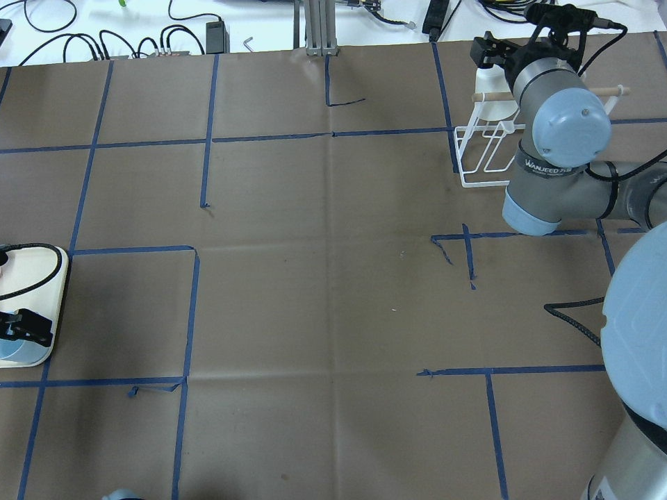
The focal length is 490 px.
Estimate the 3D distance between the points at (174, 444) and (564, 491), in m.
0.584
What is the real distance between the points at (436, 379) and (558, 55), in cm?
49.6
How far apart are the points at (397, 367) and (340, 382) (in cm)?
9.6
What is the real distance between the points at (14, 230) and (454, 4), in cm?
113.0
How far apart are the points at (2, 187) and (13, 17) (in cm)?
61.9
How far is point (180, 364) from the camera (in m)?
0.805
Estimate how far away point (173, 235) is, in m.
0.908
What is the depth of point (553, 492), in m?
0.703
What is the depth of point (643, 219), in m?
0.293
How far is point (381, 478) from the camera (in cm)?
71.9
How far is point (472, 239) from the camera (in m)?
0.872
